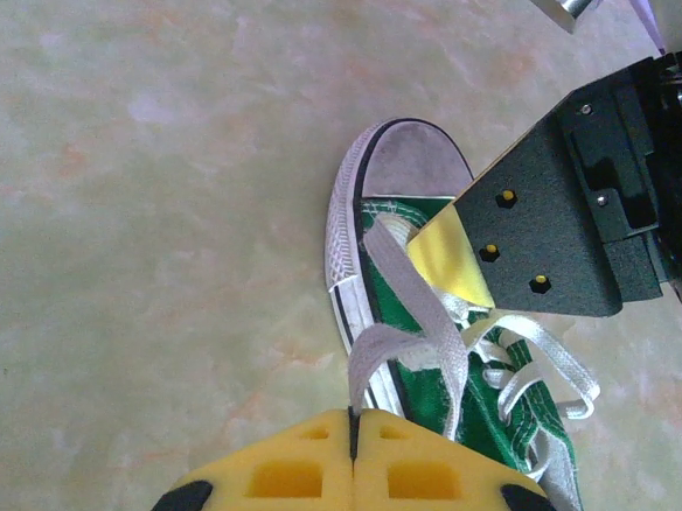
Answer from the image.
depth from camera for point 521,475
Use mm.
66 mm
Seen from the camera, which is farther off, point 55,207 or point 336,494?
point 55,207
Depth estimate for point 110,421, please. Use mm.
160 mm
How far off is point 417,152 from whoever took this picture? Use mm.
226 mm
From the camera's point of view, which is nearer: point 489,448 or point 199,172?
point 489,448
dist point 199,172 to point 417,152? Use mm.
104 mm
